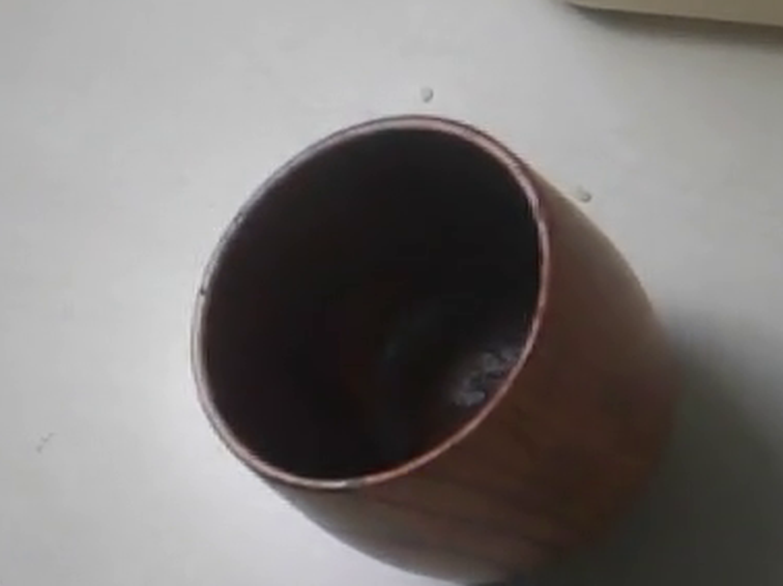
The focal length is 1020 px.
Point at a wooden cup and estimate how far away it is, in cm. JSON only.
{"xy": [429, 353], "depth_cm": 22.6}
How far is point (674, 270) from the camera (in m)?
0.221
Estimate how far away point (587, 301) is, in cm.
15.7
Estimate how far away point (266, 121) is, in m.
0.304
